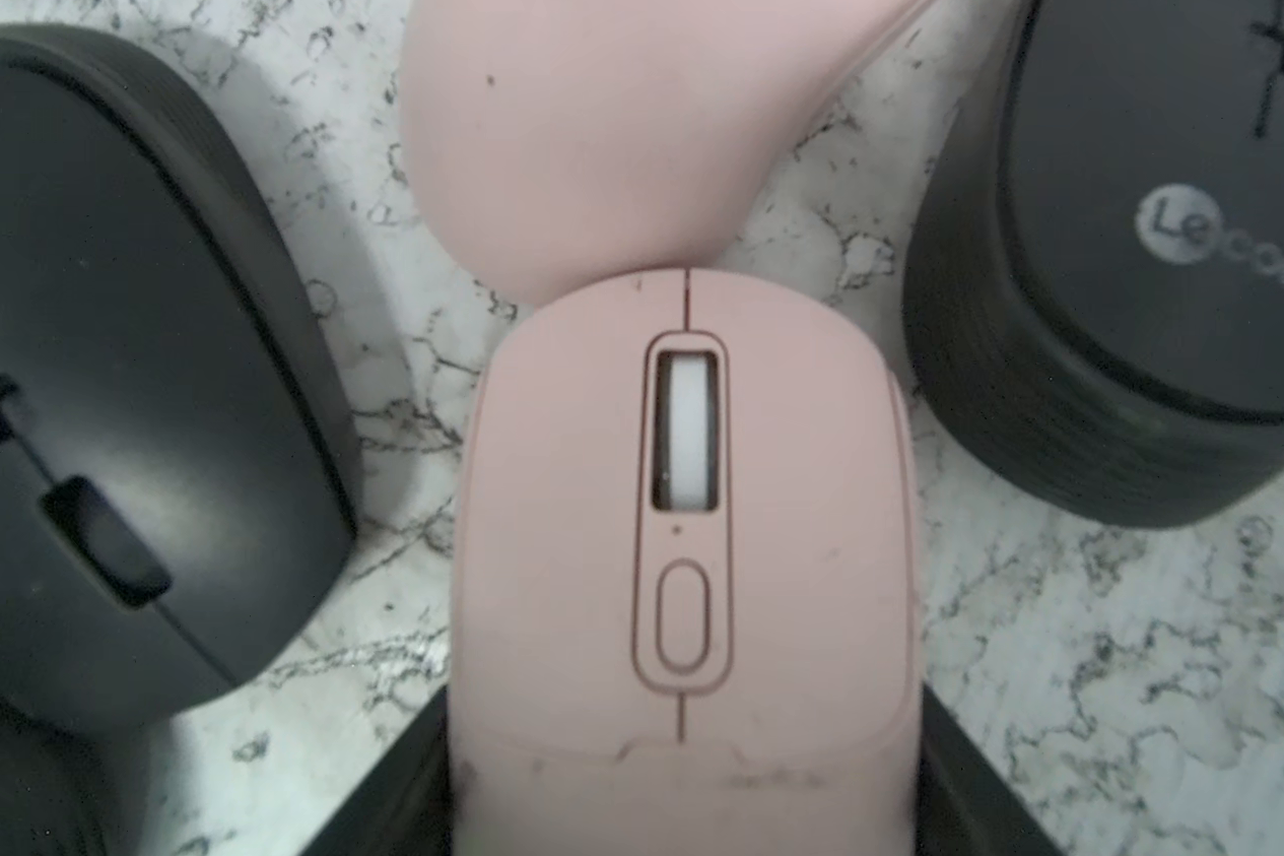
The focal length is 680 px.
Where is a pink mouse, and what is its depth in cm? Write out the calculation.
Position in the image: (688, 667)
Opposite edges: (454, 619), (917, 619)
Size in the image = 917 - 454 = 463 px
True size ~ 4.8 cm
Depth = focal length * true size / size in the image = 680 * 4.8 / 463 = 7.0 cm
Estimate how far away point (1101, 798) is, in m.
0.10
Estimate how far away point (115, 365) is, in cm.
8.7
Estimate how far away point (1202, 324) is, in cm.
7.8
